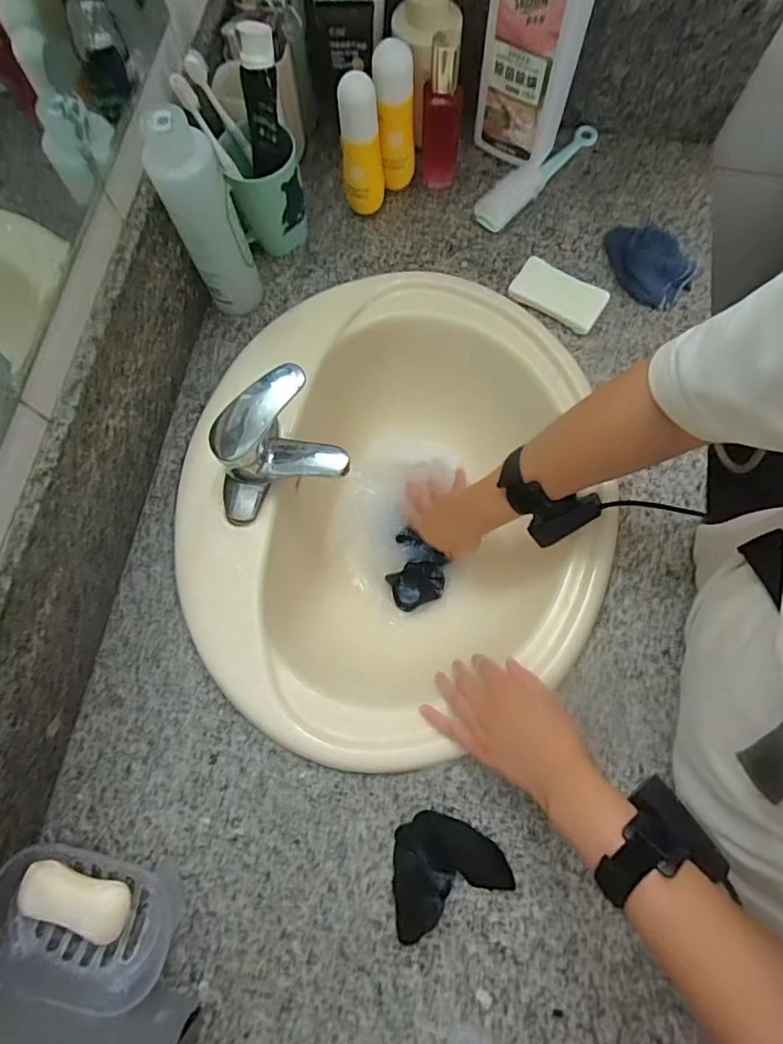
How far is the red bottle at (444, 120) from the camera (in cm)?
59.7
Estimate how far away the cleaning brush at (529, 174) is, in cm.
65.7
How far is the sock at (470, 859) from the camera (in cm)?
45.9
